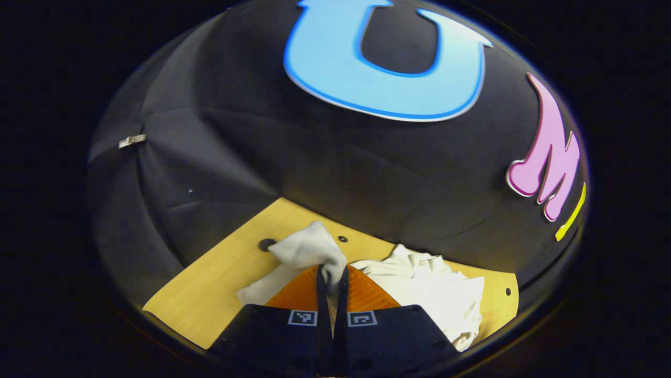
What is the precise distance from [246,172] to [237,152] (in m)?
0.074

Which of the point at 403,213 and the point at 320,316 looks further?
the point at 403,213

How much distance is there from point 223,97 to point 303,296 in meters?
0.431

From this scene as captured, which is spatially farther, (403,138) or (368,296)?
(403,138)

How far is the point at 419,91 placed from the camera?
0.507 feet

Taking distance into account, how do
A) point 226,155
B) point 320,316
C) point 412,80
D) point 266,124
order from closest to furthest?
point 320,316 → point 412,80 → point 266,124 → point 226,155

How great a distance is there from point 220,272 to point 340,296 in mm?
321

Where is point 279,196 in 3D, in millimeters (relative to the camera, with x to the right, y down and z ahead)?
(-167, 12, 487)

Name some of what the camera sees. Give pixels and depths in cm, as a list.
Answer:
- bench (210, 289): 21.3 cm
- garment (440, 294): 29.1 cm

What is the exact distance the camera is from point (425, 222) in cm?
31.6

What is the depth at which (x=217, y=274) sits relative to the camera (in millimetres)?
249

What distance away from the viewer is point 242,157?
38.7 centimetres

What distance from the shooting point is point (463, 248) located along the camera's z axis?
32.6cm

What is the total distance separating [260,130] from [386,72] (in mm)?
266

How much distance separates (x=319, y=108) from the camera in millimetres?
227

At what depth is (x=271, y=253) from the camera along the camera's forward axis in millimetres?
342

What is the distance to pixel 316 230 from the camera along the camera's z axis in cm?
17.9

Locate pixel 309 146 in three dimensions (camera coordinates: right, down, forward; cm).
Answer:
(-4.7, -9.6, 29.2)
